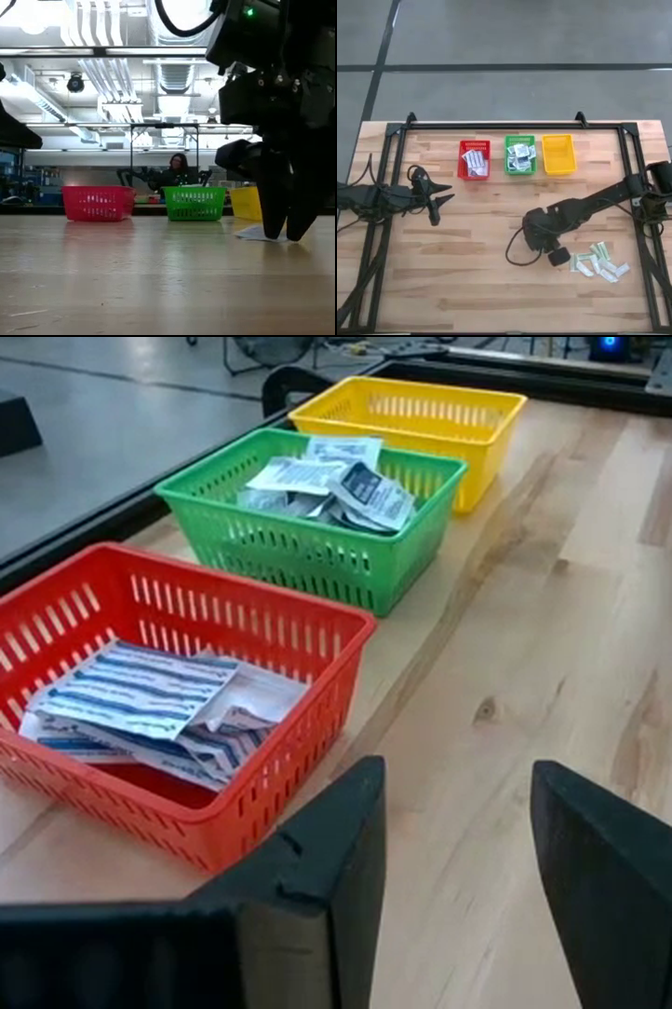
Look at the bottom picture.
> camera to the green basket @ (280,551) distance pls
32.8cm
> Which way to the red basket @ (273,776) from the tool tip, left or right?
left
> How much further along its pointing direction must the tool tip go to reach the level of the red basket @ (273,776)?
9.4cm
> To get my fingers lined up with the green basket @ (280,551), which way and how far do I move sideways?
left 8.0cm
